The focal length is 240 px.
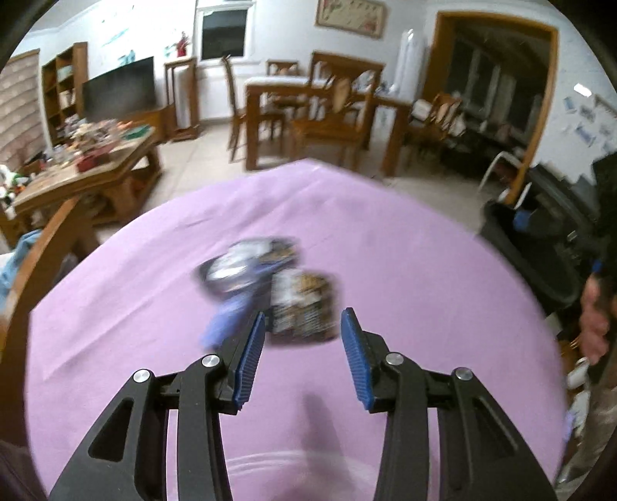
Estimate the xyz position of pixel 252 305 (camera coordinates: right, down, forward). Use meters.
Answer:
(-0.038, 0.035, 0.172)

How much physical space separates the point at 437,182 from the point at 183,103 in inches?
129.34

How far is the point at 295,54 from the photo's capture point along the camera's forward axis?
236.8 centimetres

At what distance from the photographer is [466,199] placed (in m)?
2.108

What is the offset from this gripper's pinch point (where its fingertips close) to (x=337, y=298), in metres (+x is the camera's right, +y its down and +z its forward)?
(0.028, -0.002, 0.063)

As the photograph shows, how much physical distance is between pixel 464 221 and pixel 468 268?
2.041 m

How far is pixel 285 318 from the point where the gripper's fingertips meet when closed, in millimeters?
37

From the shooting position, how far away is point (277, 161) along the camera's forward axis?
6.843ft

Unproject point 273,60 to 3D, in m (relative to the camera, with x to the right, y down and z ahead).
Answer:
(-0.399, -2.674, 2.361)

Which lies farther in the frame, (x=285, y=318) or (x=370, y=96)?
(x=370, y=96)

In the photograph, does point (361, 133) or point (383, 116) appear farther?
point (383, 116)

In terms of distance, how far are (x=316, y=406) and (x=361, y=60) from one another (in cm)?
148.8

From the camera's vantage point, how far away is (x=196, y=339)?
0.513 ft

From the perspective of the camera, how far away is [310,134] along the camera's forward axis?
1.361 m

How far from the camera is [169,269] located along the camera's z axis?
0.639ft

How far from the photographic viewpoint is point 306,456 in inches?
4.23

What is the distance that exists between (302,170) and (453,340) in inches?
11.74

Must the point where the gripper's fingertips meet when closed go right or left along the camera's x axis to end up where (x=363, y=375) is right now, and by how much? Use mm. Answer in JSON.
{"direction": "right", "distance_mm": 22}

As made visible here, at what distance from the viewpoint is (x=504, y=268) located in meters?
0.230

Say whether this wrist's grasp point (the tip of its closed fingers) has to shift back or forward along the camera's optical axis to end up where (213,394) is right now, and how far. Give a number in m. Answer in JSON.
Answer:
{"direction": "back", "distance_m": 0.066}

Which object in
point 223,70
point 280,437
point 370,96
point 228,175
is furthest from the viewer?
point 223,70

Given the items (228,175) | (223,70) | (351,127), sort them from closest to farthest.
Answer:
1. (351,127)
2. (228,175)
3. (223,70)

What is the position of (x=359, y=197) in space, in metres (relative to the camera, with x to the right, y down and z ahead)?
(0.075, -0.082, 0.304)

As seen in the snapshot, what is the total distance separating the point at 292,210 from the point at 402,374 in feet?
0.742

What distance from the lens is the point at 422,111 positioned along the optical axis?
98.88 inches

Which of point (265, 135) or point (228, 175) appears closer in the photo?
point (228, 175)

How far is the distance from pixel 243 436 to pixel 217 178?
1.973m
